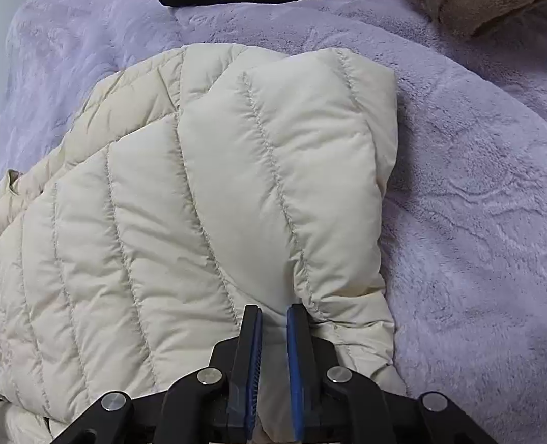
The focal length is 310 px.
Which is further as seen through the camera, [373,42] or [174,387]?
[373,42]

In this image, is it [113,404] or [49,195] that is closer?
[113,404]

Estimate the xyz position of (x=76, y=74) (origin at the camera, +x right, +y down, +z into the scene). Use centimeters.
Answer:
(-23.7, -18.1, 29.0)

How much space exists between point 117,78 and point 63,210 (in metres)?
0.104

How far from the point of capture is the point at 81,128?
7.01 inches

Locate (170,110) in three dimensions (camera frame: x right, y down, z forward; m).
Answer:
(-0.055, -0.060, 0.153)

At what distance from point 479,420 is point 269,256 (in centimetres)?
9.2

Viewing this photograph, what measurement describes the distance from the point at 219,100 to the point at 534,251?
0.440 ft

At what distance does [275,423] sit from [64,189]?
152mm

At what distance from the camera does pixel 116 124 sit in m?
0.163

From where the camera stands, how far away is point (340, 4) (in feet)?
0.538

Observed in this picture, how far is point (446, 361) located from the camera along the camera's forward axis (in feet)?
0.268

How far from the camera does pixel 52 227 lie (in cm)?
13.5

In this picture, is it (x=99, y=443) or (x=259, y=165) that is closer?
(x=99, y=443)

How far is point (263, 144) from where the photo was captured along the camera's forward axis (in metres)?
0.107

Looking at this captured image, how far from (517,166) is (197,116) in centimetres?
13.0

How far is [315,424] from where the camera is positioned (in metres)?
0.061

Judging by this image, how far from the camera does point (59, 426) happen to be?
0.114 meters

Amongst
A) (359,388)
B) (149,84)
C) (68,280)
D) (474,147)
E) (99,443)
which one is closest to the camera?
(99,443)

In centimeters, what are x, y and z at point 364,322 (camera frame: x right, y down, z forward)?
(2.8, 3.1, 9.1)

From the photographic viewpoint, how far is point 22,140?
0.352m

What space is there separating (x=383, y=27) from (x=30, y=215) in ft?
0.768

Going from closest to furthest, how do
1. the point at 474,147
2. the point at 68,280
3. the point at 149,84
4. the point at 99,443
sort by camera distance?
1. the point at 99,443
2. the point at 474,147
3. the point at 68,280
4. the point at 149,84
